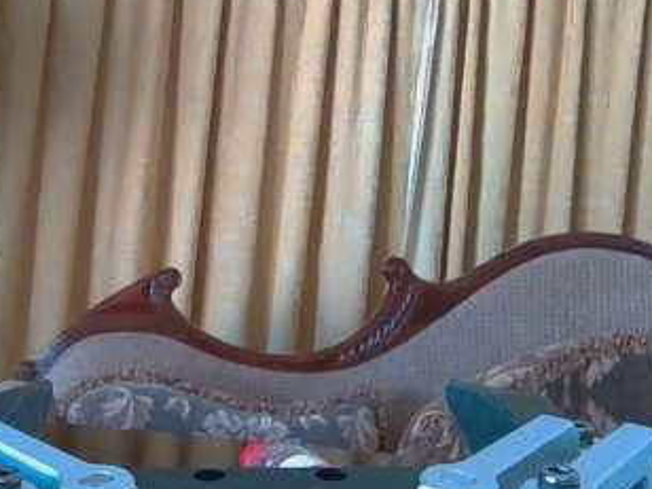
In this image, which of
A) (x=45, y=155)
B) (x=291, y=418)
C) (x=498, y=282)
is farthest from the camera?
(x=45, y=155)

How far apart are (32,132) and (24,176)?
0.14m

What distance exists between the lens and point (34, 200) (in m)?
2.50

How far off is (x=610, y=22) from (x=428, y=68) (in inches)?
24.43

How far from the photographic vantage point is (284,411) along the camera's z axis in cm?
186.2

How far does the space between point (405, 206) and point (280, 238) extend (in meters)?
0.40

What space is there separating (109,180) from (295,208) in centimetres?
58.4

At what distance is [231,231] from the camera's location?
100.70 inches

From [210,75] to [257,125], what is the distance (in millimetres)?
214

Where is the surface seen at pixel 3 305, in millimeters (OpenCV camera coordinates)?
(-1005, 194, 2505)

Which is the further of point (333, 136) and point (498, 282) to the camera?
point (333, 136)

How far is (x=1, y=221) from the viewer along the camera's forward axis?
8.147 feet

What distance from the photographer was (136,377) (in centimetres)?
179.8

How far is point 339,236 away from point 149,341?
83.4 centimetres

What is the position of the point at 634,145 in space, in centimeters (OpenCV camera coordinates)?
(97.3, -32.2, 280.4)

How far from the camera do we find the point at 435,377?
203.7 cm

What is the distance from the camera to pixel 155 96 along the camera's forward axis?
2526 mm

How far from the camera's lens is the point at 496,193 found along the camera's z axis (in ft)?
8.95

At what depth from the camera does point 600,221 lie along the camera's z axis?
2772 mm

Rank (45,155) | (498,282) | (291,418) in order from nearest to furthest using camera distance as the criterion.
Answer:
(291,418)
(498,282)
(45,155)

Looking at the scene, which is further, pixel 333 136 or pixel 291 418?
pixel 333 136

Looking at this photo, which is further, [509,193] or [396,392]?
[509,193]

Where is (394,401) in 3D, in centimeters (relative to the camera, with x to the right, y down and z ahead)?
(15.4, 36.5, 200.8)
